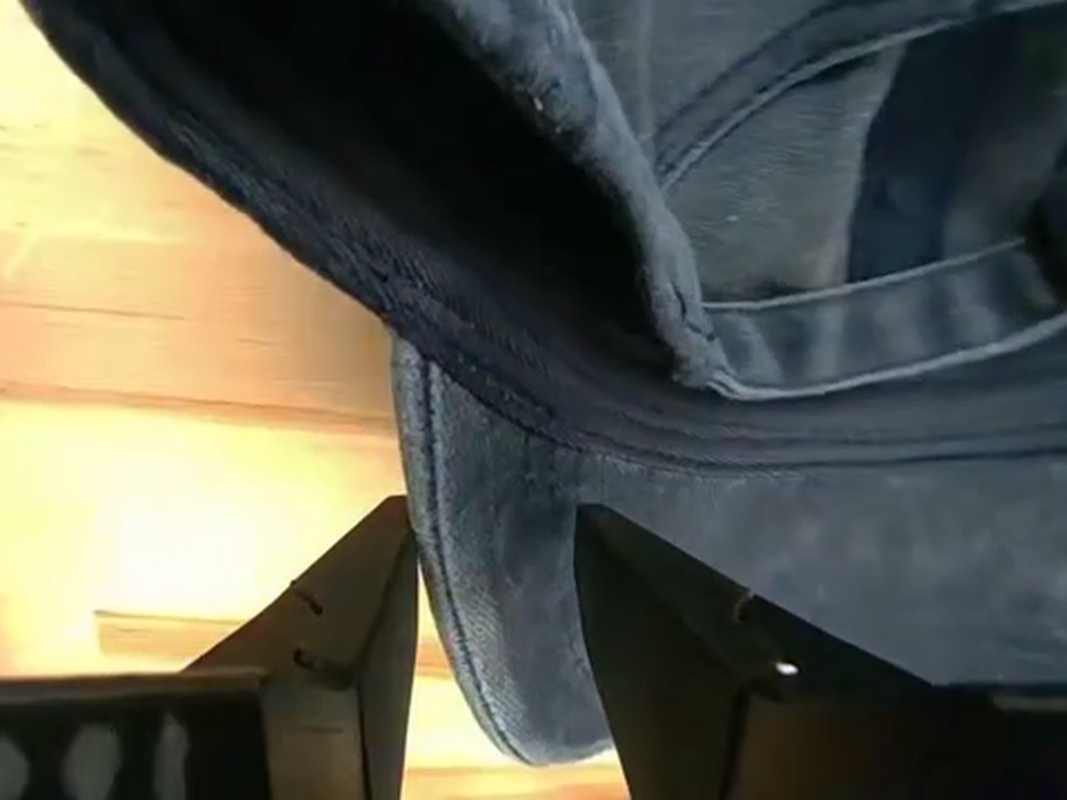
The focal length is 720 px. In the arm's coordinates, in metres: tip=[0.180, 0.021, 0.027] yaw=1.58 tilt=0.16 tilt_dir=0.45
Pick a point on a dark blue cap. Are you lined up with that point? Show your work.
Dark blue cap: pixel (490, 558)
Spot straight below the gripper: (504, 525)
Error right in the image ≈ -0.002 m
Error up in the image ≈ -0.006 m
Image right, in the arm's axes = (cos(yaw), sin(yaw)) = (cos(1.58), sin(1.58)) = (-0.009, 1.000)
Image up, in the arm's axes = (-sin(yaw), cos(yaw)) = (-1.000, -0.009)
Move = error right · image right + error up · image up = -0.002 · (-0.009, 1.000) + (-0.006) · (-1.000, -0.009) = (0.006, -0.002) m
New position = tip + move = (0.180, 0.021) + (0.006, -0.002) = (0.186, 0.019) m
Distance to move = √(0.006² + (-0.002)²) = 0.006 m
Lined up (within 0.02 m)? 0.006 < 0.02, so yes
